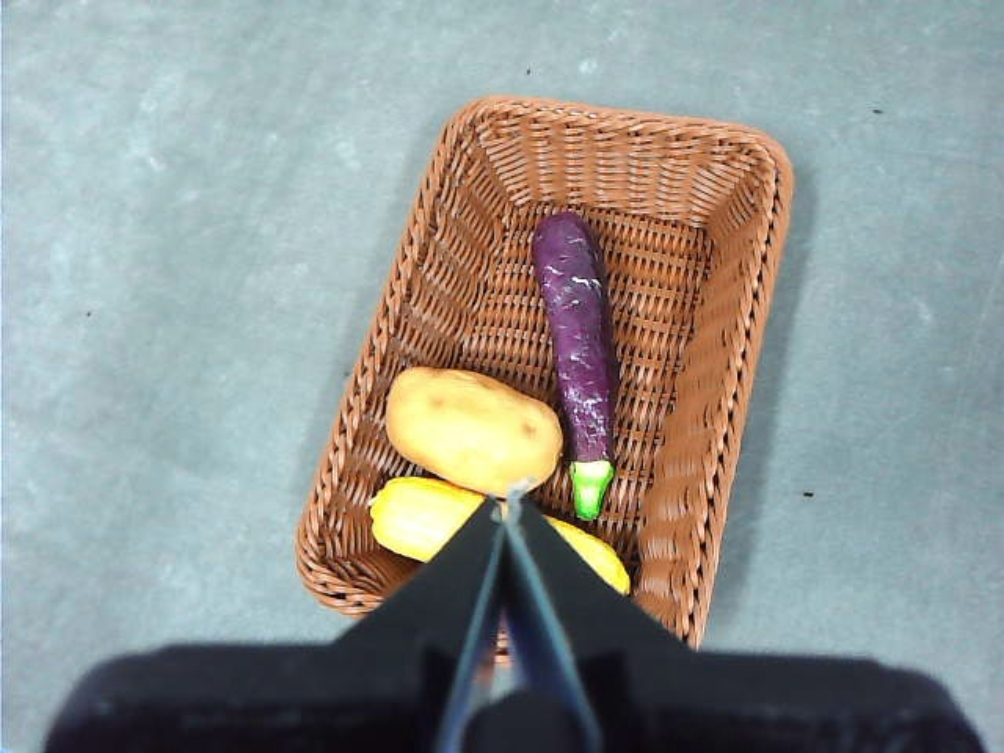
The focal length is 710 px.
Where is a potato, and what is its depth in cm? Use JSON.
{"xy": [472, 429], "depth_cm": 34.2}
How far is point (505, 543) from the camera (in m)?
0.108
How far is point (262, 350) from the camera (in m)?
0.453
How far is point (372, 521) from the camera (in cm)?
37.0
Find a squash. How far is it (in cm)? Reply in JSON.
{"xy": [432, 518], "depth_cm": 34.8}
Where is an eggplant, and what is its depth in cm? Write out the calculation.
Location: (578, 353)
Opposite edges: (560, 214), (605, 496)
Size in pixels = √((605 − 560)² + (496 − 214)²) = 286 px
True size ≈ 15.6 cm
Distance = focal length × true size / size in pixels = 710 × 15.6 / 286 = 38.7 cm
